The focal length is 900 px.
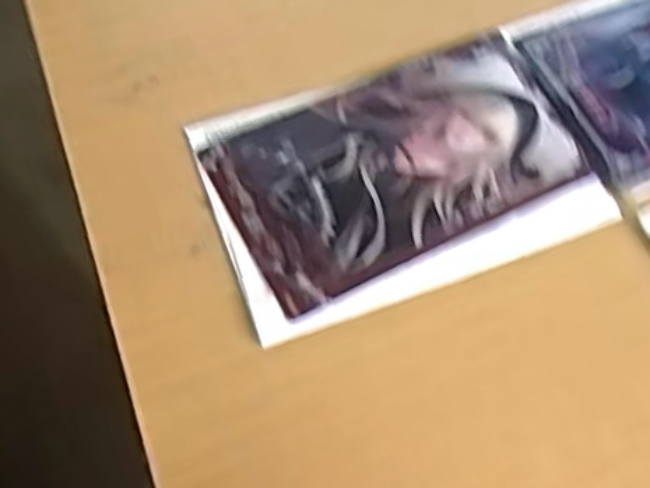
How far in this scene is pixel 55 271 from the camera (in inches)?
55.55

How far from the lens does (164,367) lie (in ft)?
1.27

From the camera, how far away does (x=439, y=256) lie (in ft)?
1.32

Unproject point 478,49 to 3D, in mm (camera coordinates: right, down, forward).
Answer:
(82, -103, 466)

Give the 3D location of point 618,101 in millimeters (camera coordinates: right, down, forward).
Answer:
(150, -73, 442)

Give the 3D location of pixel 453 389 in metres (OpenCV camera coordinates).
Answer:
(0.054, 0.061, 0.375)

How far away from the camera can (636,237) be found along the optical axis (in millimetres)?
405

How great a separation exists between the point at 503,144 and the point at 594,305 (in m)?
0.09

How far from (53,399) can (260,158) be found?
3.525 ft

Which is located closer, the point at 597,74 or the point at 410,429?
the point at 410,429

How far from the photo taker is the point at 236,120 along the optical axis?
1.493ft

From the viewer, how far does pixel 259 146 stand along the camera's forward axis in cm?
44.2

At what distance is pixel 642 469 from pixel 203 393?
181 mm

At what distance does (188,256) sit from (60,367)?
1066 mm

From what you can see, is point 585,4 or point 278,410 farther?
point 585,4

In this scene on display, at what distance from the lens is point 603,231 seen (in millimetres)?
407

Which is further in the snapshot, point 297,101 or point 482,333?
point 297,101

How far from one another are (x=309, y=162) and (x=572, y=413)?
169mm

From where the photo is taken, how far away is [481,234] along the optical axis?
1.335ft

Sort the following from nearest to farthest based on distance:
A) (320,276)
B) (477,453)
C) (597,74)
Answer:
(477,453) → (320,276) → (597,74)

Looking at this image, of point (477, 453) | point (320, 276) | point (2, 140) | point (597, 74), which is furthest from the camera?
point (2, 140)

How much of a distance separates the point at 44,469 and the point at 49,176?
0.42m

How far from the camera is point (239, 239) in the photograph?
0.42 meters
